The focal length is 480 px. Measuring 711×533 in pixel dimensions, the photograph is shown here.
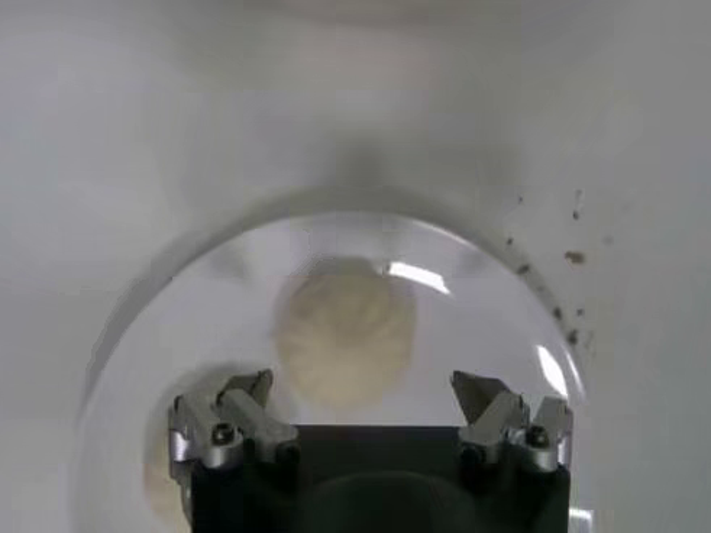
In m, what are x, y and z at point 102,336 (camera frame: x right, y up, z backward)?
(-0.147, -0.041, -0.269)

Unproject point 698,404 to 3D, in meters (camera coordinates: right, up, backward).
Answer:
(0.234, -0.094, -0.328)

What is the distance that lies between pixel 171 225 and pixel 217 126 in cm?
6.5

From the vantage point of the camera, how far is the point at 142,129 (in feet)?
0.906

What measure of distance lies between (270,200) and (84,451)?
0.174m

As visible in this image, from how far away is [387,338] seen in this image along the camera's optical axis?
0.290 meters

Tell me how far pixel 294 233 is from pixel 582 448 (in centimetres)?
23.1

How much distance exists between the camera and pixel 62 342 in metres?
0.265

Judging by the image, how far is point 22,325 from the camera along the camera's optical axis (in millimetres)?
262

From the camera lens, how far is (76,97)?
27.1 centimetres

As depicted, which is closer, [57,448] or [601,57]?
[57,448]

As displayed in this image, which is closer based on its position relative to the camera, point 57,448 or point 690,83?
point 57,448

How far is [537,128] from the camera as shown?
1.033ft

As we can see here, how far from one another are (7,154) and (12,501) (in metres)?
0.197

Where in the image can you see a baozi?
(346, 333)

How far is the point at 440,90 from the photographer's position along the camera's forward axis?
11.99 inches

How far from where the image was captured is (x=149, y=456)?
0.263m

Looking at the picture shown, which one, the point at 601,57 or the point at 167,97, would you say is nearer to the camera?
the point at 167,97
